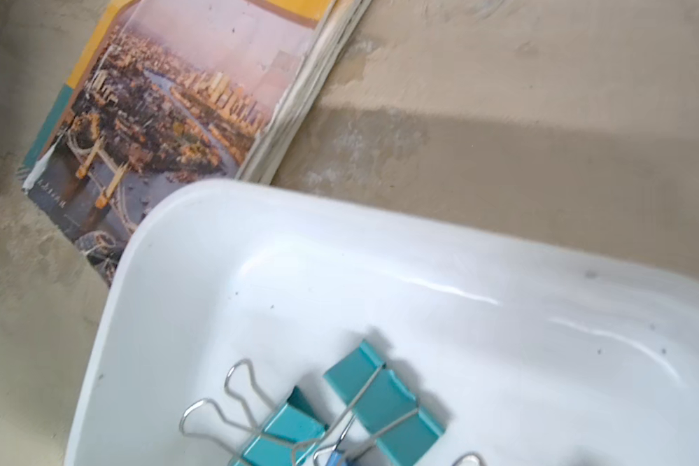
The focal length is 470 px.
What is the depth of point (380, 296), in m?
0.226
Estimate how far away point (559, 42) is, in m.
0.215
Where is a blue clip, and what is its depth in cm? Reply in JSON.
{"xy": [385, 406], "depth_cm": 20.7}
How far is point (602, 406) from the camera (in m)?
0.183
